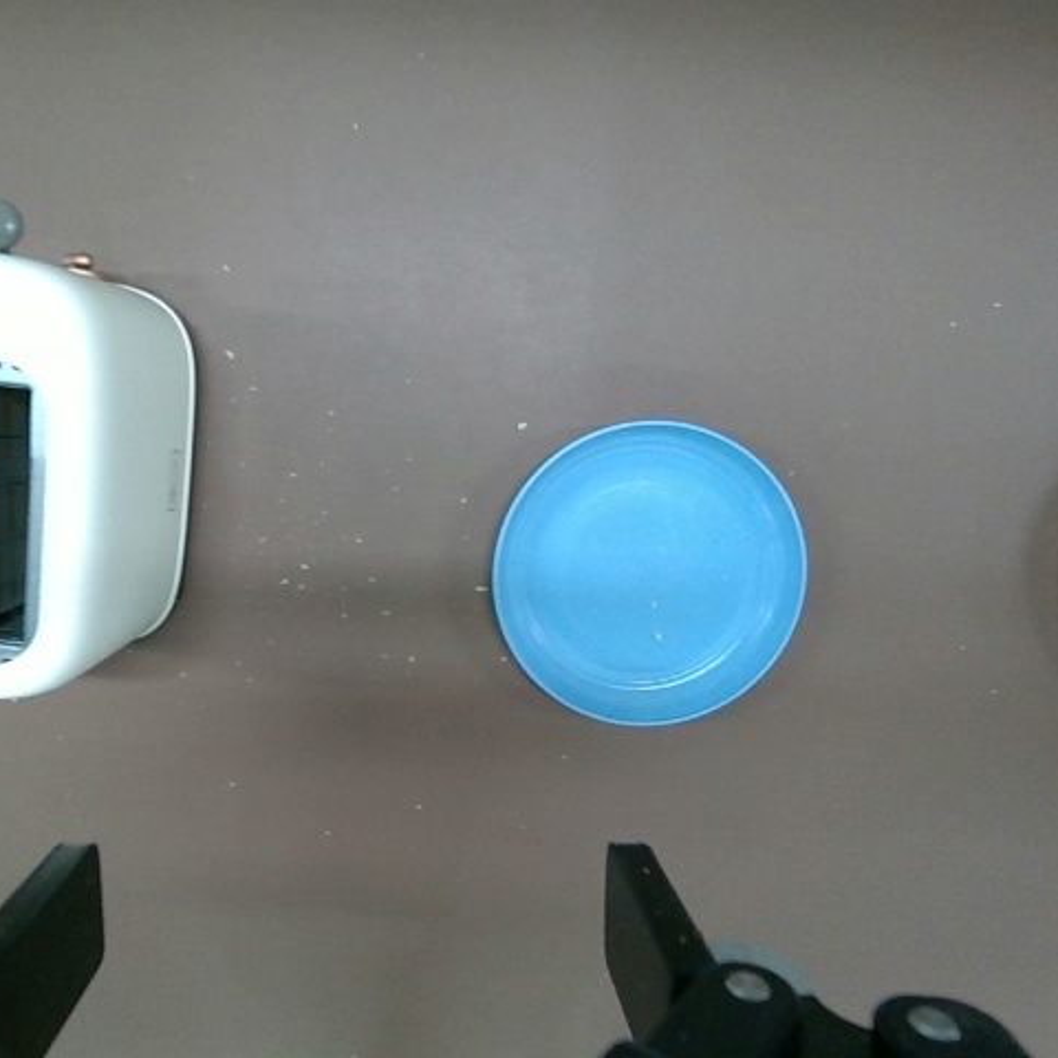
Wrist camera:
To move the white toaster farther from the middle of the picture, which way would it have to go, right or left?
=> Left
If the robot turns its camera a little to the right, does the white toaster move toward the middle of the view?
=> No
